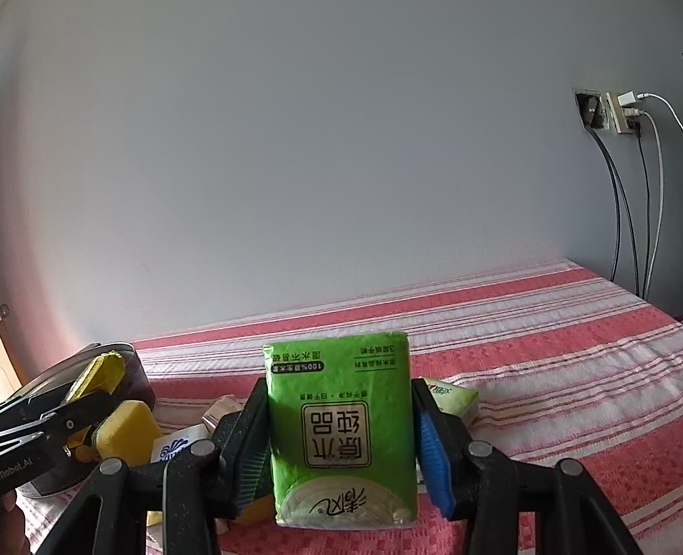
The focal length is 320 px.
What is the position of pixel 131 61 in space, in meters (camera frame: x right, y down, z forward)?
(-0.446, -0.477, 0.469)

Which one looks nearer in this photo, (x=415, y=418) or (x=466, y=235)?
(x=415, y=418)

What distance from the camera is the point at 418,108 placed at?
1.525 feet

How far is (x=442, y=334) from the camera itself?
1.135 feet

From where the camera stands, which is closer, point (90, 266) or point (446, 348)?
point (446, 348)

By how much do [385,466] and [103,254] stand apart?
76.5 centimetres

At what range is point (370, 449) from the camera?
0.09 metres

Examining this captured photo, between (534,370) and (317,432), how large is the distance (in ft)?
0.75

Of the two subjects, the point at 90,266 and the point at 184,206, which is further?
the point at 90,266

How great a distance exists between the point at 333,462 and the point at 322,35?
59.4 cm

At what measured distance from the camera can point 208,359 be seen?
0.43 m

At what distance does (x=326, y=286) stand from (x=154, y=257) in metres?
0.36

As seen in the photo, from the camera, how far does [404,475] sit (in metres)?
0.09

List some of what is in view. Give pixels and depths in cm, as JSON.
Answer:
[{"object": "green tissue pack", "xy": [341, 429], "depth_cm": 9.0}, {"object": "striped bed cover", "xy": [572, 361], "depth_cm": 22.6}]

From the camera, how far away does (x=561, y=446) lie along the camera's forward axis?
0.492 feet

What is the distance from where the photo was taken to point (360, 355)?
0.10 metres

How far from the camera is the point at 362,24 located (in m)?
0.43

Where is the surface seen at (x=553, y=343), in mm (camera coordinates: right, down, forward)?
(206, 60, 261)
